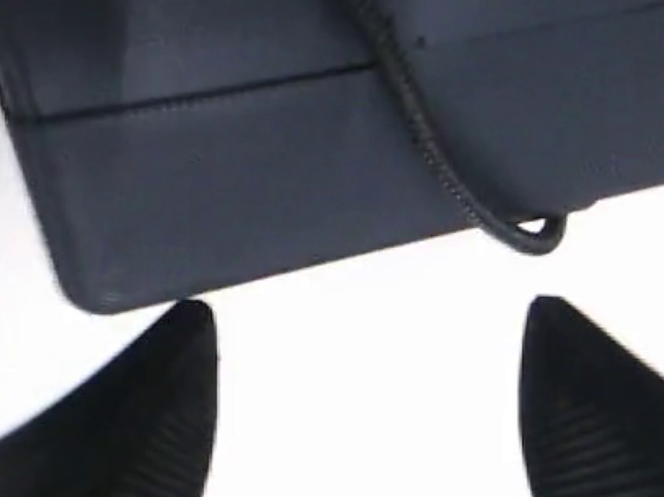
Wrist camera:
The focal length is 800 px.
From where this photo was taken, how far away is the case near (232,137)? 17.2 cm
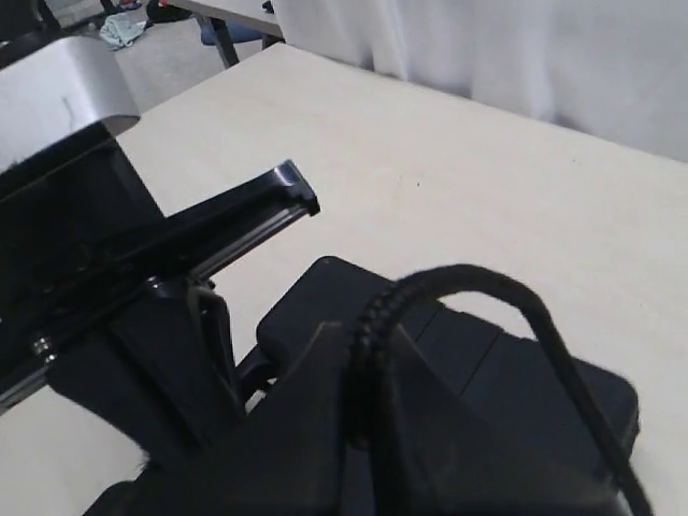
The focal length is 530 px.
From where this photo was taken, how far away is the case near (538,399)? 27.1 cm
